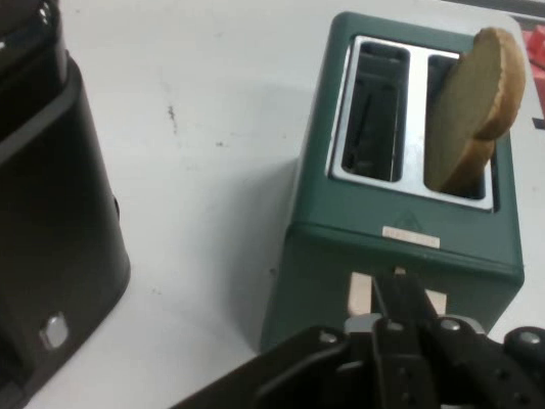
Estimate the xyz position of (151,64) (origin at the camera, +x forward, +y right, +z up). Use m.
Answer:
(0.630, -0.122, 0.141)

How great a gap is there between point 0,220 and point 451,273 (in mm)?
224

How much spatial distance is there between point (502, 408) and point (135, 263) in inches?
15.73

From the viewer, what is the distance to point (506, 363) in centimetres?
11.8

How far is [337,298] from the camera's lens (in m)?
0.353

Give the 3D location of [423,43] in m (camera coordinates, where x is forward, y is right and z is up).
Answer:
(0.431, 0.106, 0.113)

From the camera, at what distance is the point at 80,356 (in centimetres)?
42.5

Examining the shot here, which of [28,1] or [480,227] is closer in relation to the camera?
[28,1]

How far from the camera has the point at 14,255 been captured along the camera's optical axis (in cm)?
32.1

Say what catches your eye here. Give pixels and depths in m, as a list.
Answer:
- coffee machine (29,207): 0.315 m
- bread (477,104): 0.360 m
- green toaster (319,289): 0.351 m

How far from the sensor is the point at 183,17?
68.9 cm

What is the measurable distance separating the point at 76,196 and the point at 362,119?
23.0 centimetres

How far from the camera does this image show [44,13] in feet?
0.962

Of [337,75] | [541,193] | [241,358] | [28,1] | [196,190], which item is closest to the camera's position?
[28,1]

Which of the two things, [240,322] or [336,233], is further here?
[240,322]

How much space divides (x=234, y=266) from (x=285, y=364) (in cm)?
36.1

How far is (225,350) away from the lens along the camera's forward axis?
438mm

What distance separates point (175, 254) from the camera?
0.486 m
